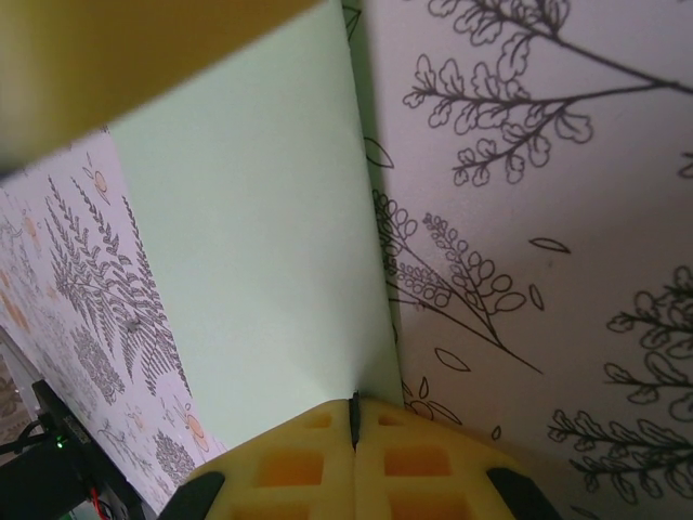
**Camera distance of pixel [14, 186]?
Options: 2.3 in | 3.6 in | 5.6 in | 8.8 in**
8.8 in

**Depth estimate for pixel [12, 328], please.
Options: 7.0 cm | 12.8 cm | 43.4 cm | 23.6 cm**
43.4 cm

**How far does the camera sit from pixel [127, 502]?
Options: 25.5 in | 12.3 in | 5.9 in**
12.3 in

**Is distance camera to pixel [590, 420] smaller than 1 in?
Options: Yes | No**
No

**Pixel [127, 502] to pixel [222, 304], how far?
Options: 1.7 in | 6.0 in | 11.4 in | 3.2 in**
11.4 in

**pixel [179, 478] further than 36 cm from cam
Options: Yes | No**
No

